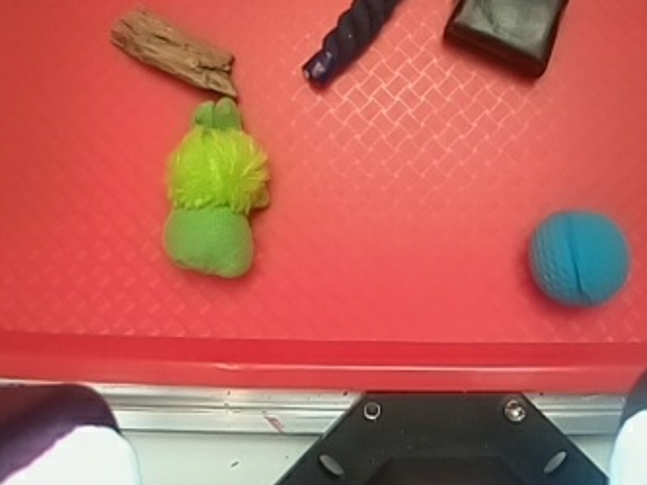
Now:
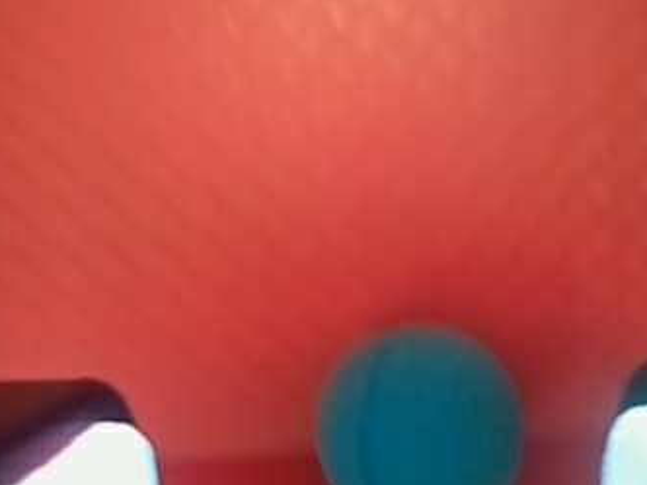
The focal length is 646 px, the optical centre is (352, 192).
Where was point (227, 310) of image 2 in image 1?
[471, 253]
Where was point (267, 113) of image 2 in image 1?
[502, 155]
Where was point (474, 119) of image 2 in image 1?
[602, 168]
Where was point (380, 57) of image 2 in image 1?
[559, 134]
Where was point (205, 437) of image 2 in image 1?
[451, 322]
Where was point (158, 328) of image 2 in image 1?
[434, 259]
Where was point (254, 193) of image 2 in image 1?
[491, 194]
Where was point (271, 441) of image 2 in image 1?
[487, 328]
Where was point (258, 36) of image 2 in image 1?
[501, 118]
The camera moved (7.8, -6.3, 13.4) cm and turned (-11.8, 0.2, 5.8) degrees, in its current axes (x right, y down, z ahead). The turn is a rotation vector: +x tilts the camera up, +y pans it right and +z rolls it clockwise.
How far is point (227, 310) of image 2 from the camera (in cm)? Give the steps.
Same point in image 1: (471, 253)
Lens distortion: small
With the camera's turn undone = (471, 253) rotated by (11.8, -0.2, -5.8) degrees = (468, 107)
Shift in x = 468 − 227 = 241 px
Pixels from centre = 468 − 352 = 116 px
Depth = (focal length × move right − pixels from centre × move ahead) / shift = (646 × 7.8 − 116 × 13.4) / 241 = (5038.8 − 1554.4) / 241 = 3484.4 / 241 = 14.5 cm
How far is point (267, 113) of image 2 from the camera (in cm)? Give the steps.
Same point in image 1: (502, 155)
Lens distortion: small
With the camera's turn undone = (502, 155) rotated by (11.8, -0.2, -5.8) degrees = (493, 3)
Shift in x = 493 − 267 = 226 px
Pixels from centre = 493 − 352 = 141 px
Depth = (focal length × move right − pixels from centre × move ahead) / shift = (646 × 7.8 − 141 × 13.4) / 226 = (5038.8 − 1889.4) / 226 = 3149.4 / 226 = 13.9 cm
